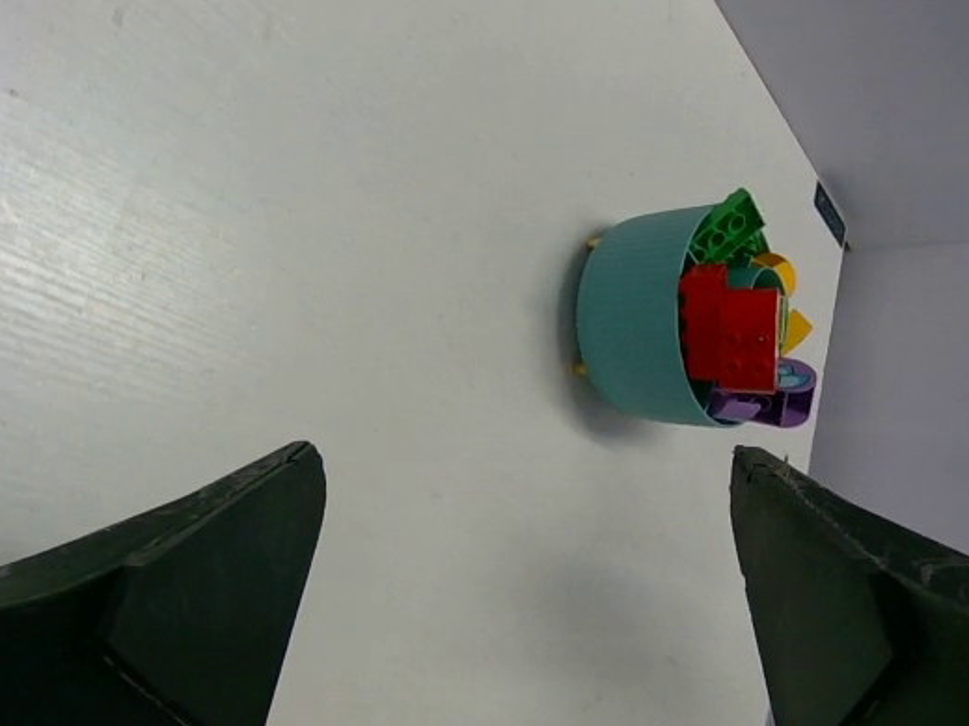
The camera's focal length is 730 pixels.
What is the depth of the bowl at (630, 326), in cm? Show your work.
Actual size ≈ 13.6 cm
Edge pixels: (637, 216), (663, 421)
Size in pixels = √((663 - 637)² + (421 - 216)²) = 207 px
Depth = focal length × actual size / size in pixels = 730 × 13.6 / 207 = 48.0 cm
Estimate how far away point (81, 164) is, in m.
0.277
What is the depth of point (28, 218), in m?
0.265
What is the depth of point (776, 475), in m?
0.122
